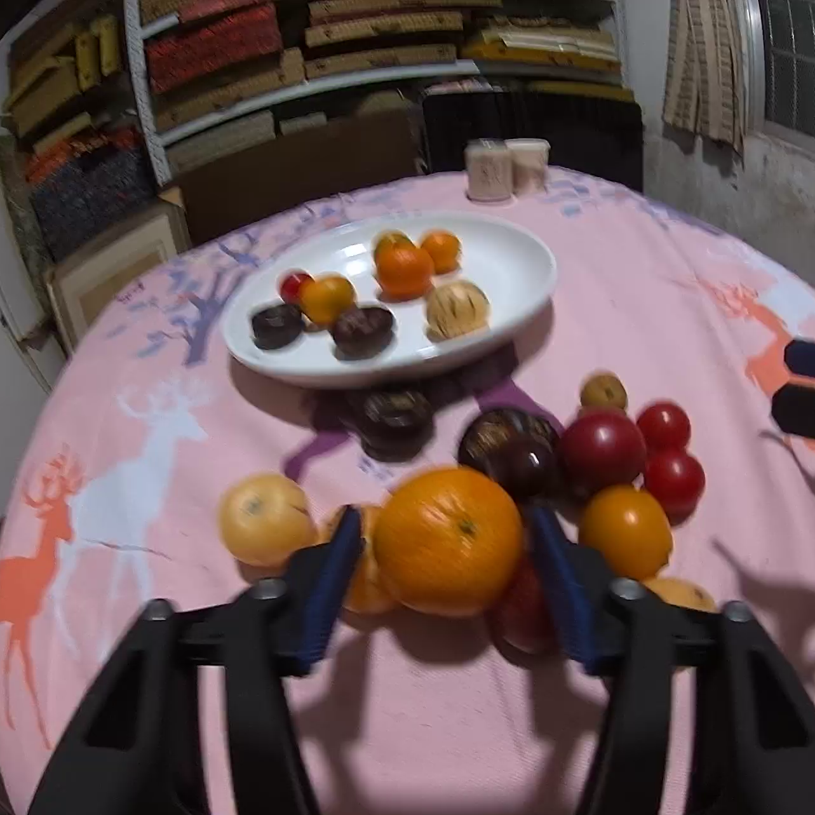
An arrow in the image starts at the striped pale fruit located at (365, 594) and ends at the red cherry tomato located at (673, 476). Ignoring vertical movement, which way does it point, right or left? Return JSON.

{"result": "right"}

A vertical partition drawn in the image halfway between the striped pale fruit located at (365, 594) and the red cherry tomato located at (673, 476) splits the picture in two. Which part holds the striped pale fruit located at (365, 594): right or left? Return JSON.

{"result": "left"}

